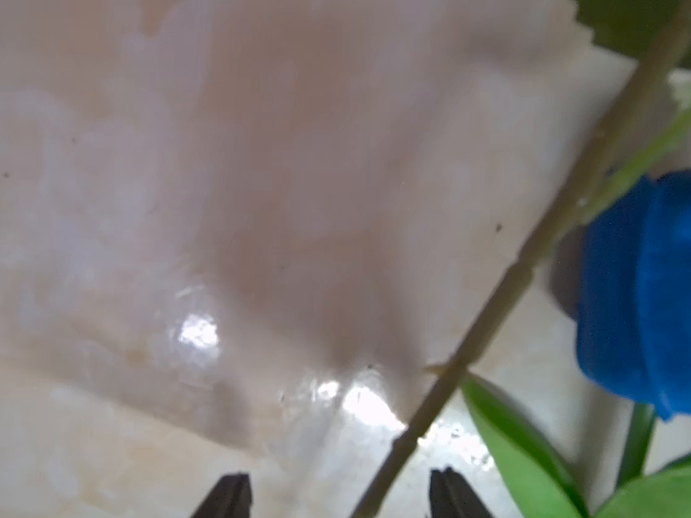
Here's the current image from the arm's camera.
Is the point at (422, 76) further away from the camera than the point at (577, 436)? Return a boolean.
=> false
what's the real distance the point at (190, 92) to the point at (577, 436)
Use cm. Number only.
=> 12.3
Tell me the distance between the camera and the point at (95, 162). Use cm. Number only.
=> 8.4
